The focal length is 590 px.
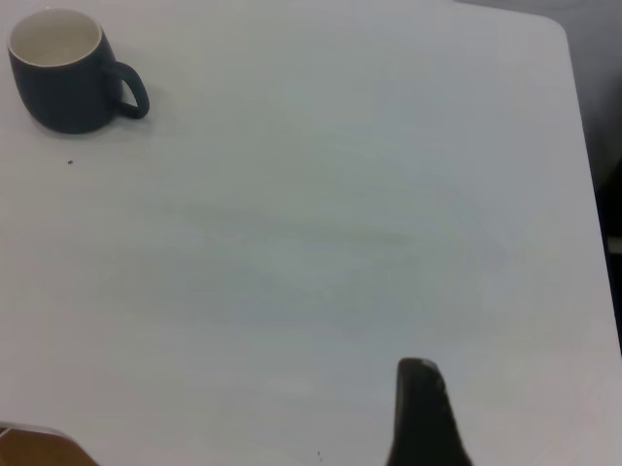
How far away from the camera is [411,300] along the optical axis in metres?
0.522

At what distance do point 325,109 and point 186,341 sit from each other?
0.946 feet

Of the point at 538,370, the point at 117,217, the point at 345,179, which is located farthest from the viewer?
the point at 345,179

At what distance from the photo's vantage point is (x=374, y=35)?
69.1 centimetres

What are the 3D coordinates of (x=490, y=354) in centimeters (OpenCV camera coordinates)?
(15.6, 9.9, 50.2)

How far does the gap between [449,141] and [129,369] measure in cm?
38.4

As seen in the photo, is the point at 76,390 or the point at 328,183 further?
the point at 328,183

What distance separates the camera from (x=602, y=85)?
0.861m

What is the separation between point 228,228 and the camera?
545 millimetres

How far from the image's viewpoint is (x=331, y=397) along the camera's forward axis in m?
0.474

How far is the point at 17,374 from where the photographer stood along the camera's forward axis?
1.522 ft

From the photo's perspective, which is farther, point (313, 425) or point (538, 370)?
point (538, 370)

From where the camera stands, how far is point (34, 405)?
1.487 feet

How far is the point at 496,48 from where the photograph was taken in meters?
0.696

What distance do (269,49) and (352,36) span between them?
9.9 centimetres

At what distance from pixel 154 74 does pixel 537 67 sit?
431mm

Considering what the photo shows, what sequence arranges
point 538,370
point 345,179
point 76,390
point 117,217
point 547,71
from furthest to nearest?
point 547,71
point 345,179
point 117,217
point 538,370
point 76,390

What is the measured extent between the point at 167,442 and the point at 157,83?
369mm

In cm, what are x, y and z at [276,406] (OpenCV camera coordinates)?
(-2.3, 13.3, 46.7)

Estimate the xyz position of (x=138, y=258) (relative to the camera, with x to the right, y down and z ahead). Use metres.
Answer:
(-0.147, 0.018, 0.522)

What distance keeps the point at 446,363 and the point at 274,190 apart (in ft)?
0.734

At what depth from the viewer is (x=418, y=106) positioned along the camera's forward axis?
640 mm

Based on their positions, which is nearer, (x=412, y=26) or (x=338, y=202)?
(x=338, y=202)
